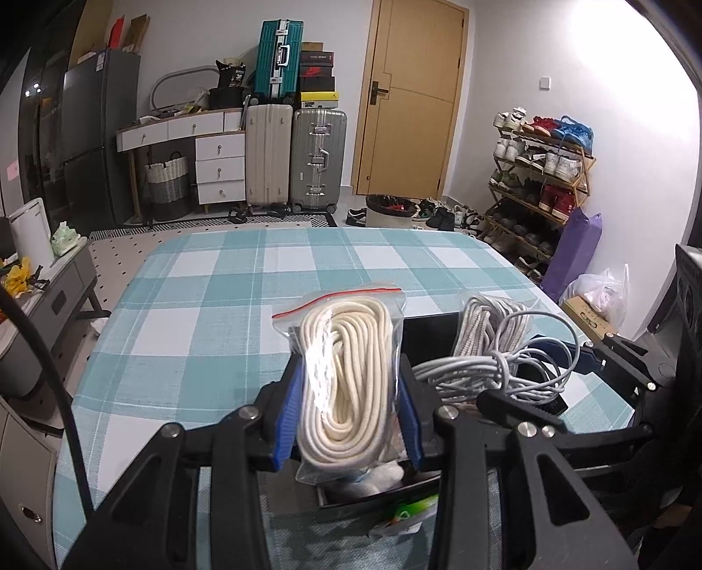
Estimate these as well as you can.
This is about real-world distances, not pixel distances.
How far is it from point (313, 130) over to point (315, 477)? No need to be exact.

178 cm.

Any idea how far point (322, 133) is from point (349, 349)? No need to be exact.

174 cm.

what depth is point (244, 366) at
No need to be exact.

23 cm.

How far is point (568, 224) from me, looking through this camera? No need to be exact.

99 cm.

